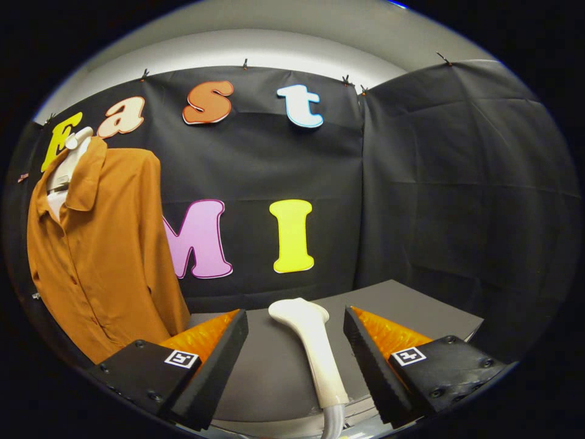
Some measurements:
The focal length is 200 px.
(1) What depth would a depth sensor at the camera report for the grey bench at (425,311)?
[A] 33 mm
[B] 281 mm
[C] 138 mm
[D] 68 mm
Solution: [B]
(2) Camera distance of the surface at (395,222)?
[A] 372 mm
[B] 810 mm
Solution: [B]
(3) When you look at this photo, can you tell me which of the two, the surface at (295,348) or the surface at (251,100), is positioned farther away from the camera that took it?
[A] the surface at (295,348)
[B] the surface at (251,100)
Solution: [B]
(4) Say how far the surface at (258,305) is from the surface at (251,100).
[A] 1903 mm
[B] 993 mm
[C] 518 mm
[D] 3646 mm
Solution: [B]
(5) I want the one farther from the camera, the surface at (258,305) or the surface at (356,253).
[A] the surface at (258,305)
[B] the surface at (356,253)
Solution: [B]
(6) I need to know: is the surface at (267,303) over 400 mm from the camera?
[A] Yes
[B] No
Solution: [A]
(7) From the camera, how far is the surface at (326,123)?
[A] 1498 mm
[B] 842 mm
Solution: [B]
